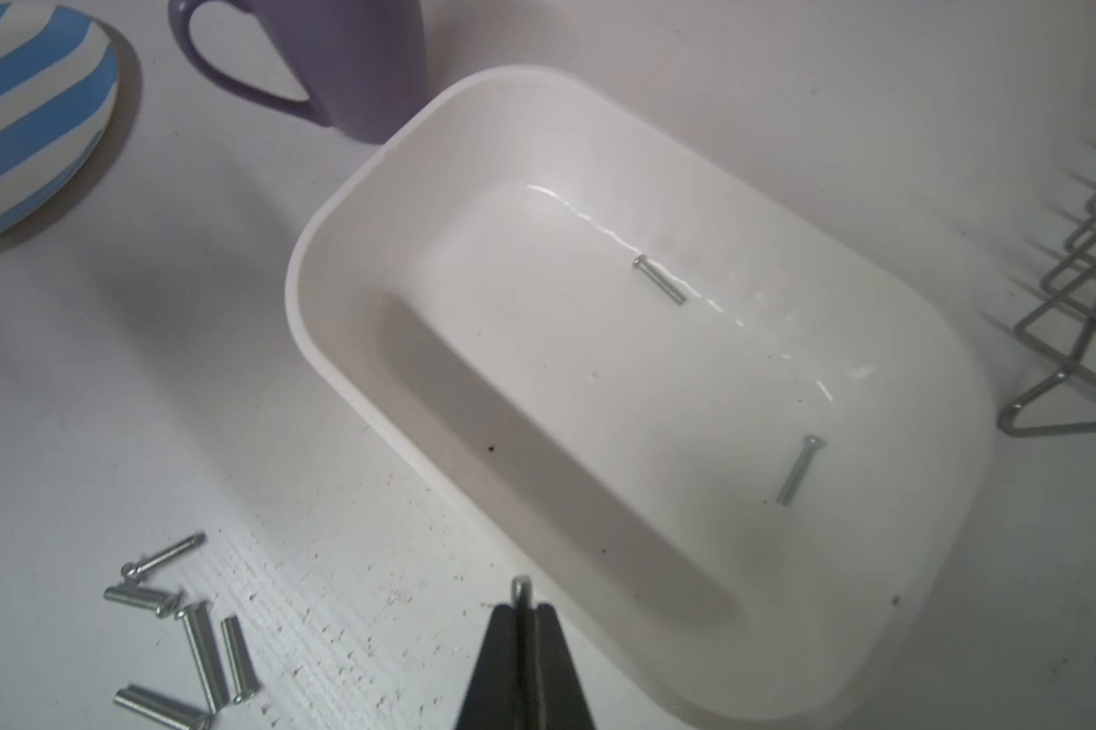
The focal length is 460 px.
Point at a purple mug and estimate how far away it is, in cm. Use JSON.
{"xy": [337, 13], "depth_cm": 20.1}
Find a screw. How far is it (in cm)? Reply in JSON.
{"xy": [151, 705], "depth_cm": 19.5}
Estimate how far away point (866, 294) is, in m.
0.19
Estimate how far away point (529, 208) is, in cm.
25.8
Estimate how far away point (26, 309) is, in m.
0.26
